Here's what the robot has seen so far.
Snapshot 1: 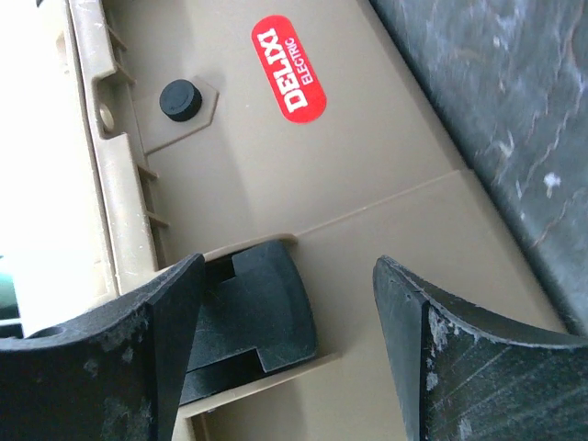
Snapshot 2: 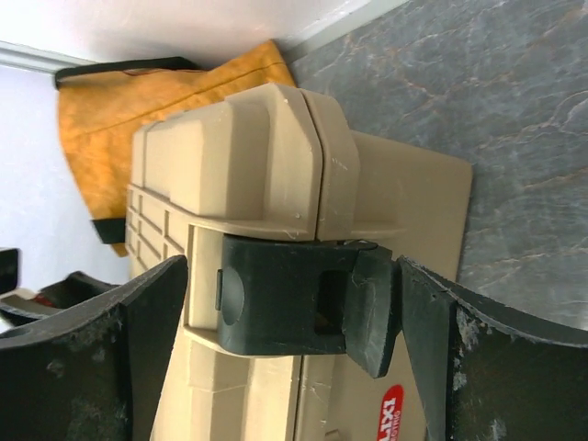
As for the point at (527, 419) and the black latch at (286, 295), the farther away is the black latch at (286, 295).
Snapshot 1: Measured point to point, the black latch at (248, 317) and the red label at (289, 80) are 0.143 meters apart.
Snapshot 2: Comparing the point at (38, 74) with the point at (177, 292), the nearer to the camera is the point at (177, 292).
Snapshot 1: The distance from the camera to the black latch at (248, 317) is 0.145 meters.
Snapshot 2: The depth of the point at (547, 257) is 0.238 meters.
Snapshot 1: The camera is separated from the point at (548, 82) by 0.107 meters.
